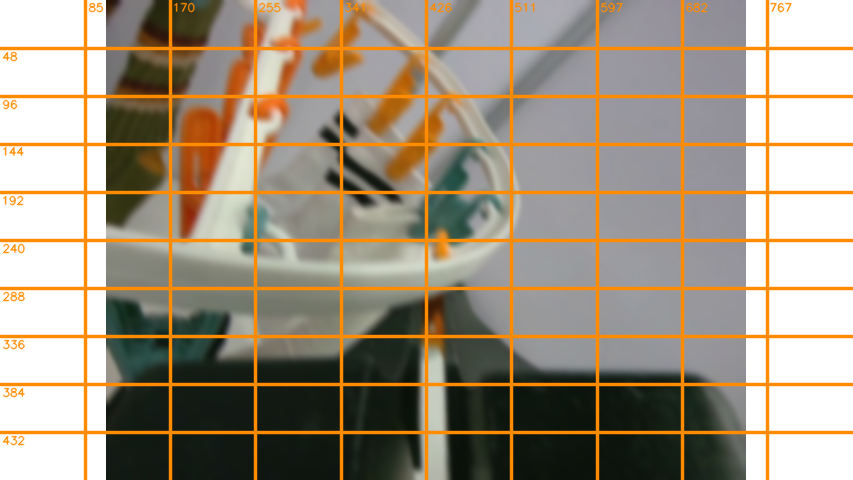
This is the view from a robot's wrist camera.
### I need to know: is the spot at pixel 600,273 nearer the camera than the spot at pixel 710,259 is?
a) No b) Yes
a

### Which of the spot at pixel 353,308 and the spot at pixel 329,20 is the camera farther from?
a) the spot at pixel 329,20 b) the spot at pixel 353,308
a

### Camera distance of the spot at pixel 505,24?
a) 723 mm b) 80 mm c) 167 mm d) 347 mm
a

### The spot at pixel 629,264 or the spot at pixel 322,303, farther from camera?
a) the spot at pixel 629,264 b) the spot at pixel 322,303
a

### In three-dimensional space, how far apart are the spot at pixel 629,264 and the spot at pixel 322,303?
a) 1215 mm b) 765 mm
b

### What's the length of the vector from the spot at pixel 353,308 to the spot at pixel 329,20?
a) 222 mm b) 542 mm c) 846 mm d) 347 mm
b

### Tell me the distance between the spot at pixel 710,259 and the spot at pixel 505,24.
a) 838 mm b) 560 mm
b

